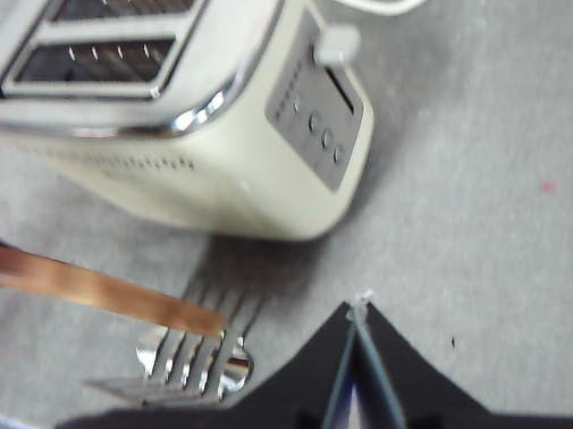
What is the depth value of the lever at column 337, row 45 (centimetres)? Roughly is fine. Digits only.

32

please estimate depth for the slotted spatula at column 190, row 358
Report lengths in centimetres. Roughly is fine. Digits only.

42

Is the lever at column 337, row 45 small enough across to fit a 1.8 centimetres opening?

Nope.

